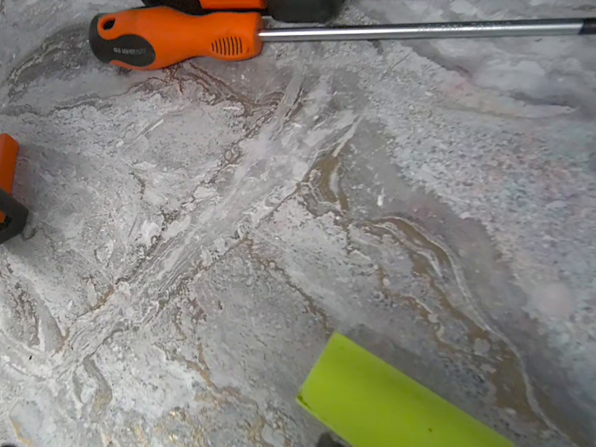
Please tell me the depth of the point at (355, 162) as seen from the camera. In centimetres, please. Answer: 21.1 cm
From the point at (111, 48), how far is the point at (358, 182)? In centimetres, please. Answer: 16.2 cm
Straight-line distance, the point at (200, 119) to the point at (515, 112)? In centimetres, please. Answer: 14.4 cm
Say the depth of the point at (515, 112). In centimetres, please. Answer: 21.0 cm
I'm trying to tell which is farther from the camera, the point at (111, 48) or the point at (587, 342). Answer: the point at (111, 48)
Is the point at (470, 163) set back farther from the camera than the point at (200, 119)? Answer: no
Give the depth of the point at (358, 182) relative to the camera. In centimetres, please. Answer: 20.6 cm
